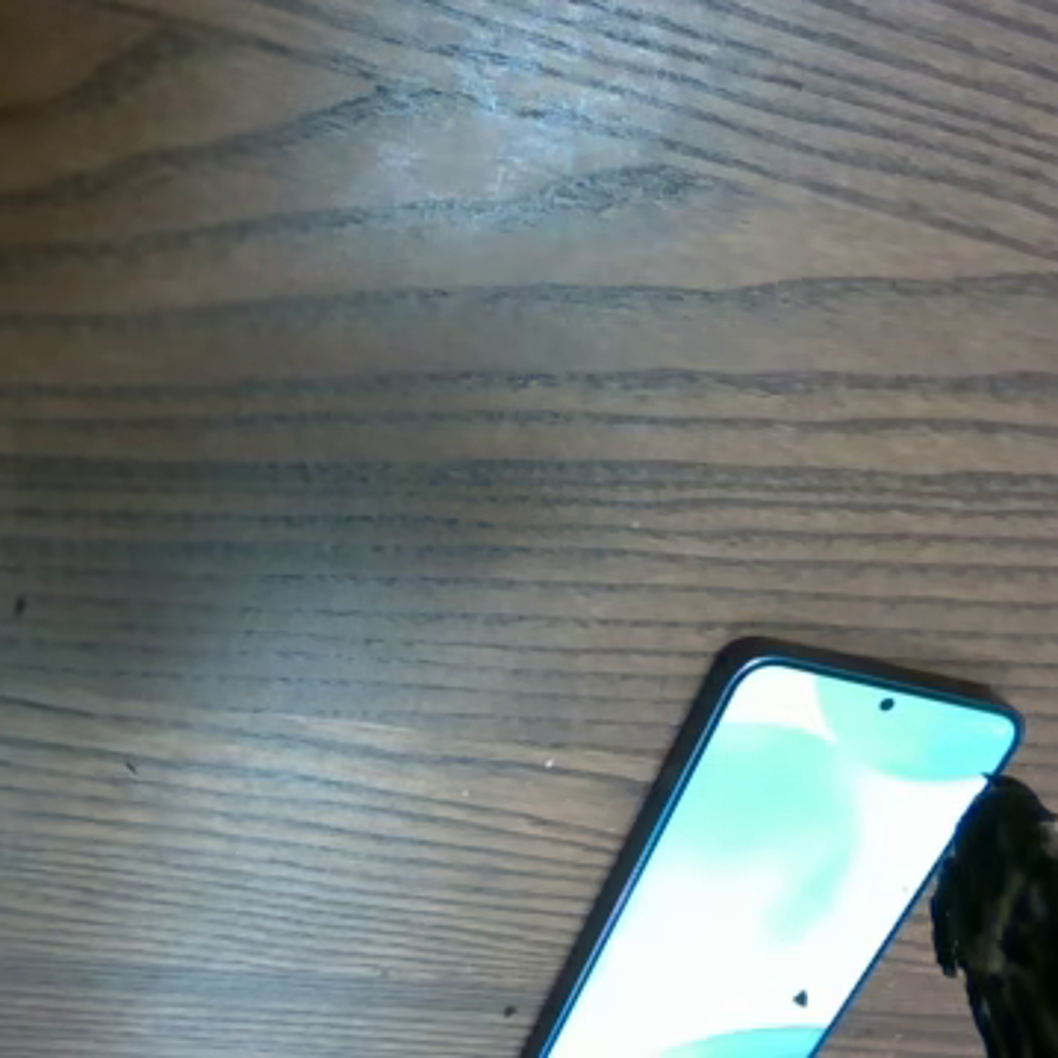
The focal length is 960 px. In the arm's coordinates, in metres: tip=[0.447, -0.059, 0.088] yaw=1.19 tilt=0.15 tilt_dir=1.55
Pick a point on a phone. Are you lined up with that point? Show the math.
Phone: at (841, 750)
Going straight down, the gripper lands at: (351, 515)
Error right in the picture ≈ 0.106 m
Error up in the picture ≈ -0.058 m
Picture right, in the arm's axes = (cos(yaw), sin(yaw)) = (cos(1.19), sin(1.19)) = (0.372, 0.928)
Picture up, in the arm's axes = (-sin(yaw), cos(yaw)) = (-0.928, 0.372)
Move = error right × picture right + error up × picture up = 0.106 × (0.372, 0.928) + (-0.058) × (-0.928, 0.372) = (0.093, 0.077) m
Goal = tip + move = (0.447, -0.059) + (0.093, 0.077) = (0.540, 0.018) m
Length of the move = √(0.093² + 0.077²) = 0.121 m
Lined up (within 0.02 m)? 0.121 ≥ 0.02, so no
